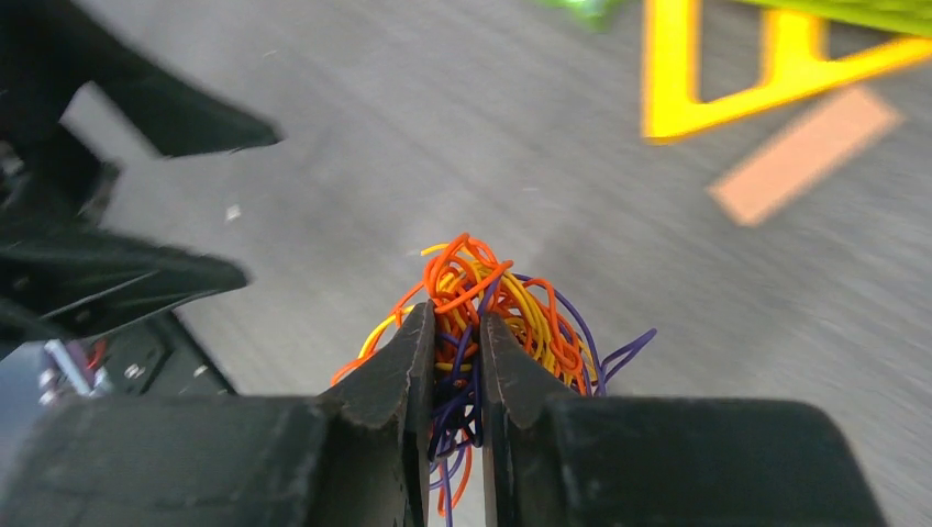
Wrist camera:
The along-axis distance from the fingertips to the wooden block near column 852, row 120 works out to 10.4 centimetres.
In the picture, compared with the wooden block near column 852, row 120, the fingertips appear lower.
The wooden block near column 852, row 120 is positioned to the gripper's right.
